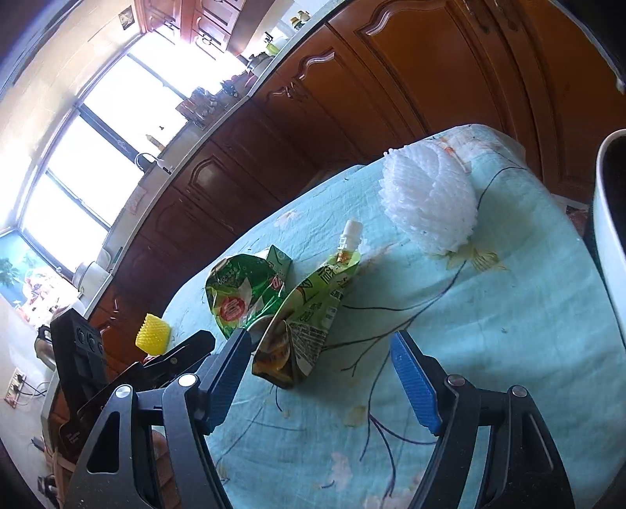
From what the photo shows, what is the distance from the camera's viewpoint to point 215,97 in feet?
4.363

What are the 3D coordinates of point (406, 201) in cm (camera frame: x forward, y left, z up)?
(13.2, -5.2, 4.0)

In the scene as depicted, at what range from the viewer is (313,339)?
0.172m

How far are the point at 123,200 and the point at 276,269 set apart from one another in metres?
2.100

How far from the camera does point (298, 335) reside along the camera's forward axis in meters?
0.163

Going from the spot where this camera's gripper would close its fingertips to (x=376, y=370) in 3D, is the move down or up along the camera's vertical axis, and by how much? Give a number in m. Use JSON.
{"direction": "down", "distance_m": 0.027}

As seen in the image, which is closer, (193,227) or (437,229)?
(437,229)

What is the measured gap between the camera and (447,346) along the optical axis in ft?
0.376

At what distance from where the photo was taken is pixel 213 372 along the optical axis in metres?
0.081

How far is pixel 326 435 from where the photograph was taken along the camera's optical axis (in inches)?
5.13

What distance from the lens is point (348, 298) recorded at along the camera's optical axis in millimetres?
187

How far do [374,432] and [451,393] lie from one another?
0.234 feet

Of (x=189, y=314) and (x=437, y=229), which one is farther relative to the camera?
(x=189, y=314)

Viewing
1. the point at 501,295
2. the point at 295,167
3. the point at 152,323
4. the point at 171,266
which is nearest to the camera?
the point at 501,295

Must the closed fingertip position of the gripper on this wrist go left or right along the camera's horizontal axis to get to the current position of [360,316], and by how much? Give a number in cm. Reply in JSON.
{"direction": "right", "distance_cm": 2.9}

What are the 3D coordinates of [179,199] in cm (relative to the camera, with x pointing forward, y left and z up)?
(121.4, 83.1, 41.2)

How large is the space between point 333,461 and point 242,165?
149.5 centimetres

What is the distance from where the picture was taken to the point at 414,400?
0.080m

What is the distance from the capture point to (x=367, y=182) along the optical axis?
10.30 inches

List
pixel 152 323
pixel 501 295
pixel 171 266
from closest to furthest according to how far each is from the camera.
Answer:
pixel 501 295, pixel 152 323, pixel 171 266

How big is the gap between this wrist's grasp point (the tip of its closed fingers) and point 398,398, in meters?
0.059

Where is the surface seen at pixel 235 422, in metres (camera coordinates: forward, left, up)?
(0.188, 0.081, -0.149)

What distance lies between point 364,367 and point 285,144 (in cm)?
152.6

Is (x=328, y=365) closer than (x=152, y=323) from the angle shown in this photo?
Yes

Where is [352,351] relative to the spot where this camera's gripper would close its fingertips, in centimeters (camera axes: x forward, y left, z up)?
(2.9, -2.2, -2.0)

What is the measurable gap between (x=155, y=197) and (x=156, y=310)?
27.40 inches
